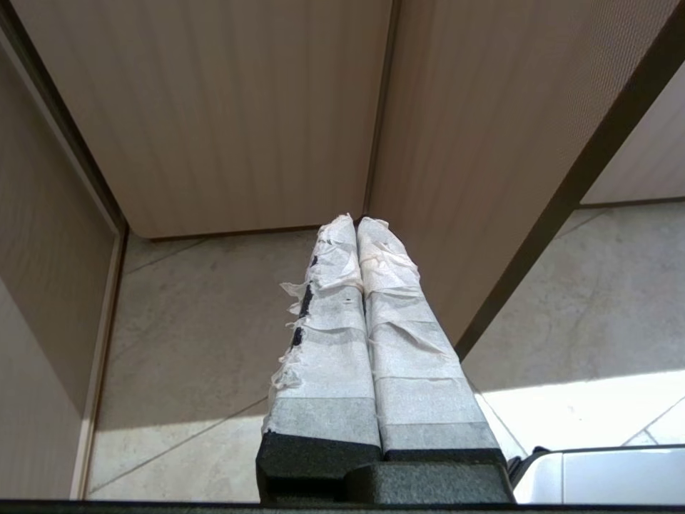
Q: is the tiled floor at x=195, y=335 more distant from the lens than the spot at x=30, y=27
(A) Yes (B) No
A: (A) Yes
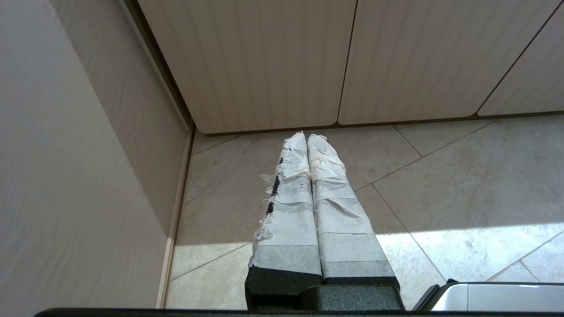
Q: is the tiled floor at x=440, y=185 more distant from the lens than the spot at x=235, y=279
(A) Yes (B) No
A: (A) Yes
